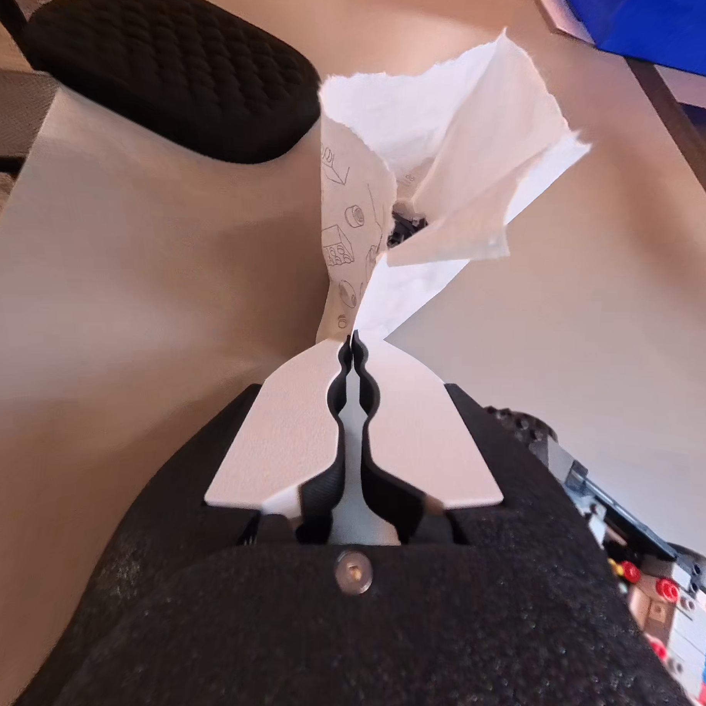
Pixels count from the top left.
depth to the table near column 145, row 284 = 16.6 cm
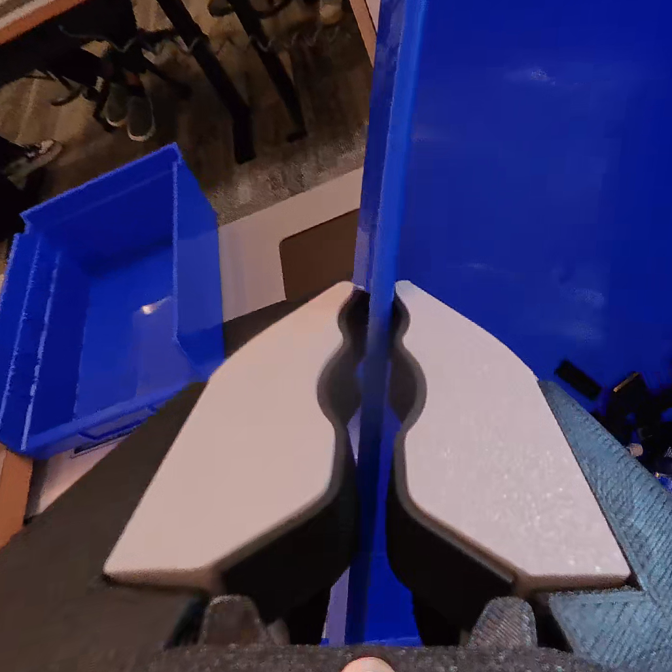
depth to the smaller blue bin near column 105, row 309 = 67.2 cm
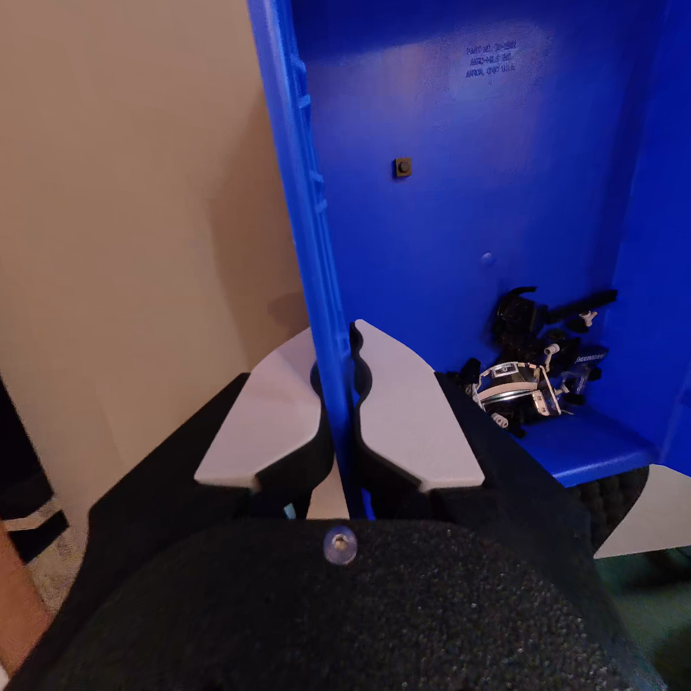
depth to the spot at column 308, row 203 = 7.1 cm
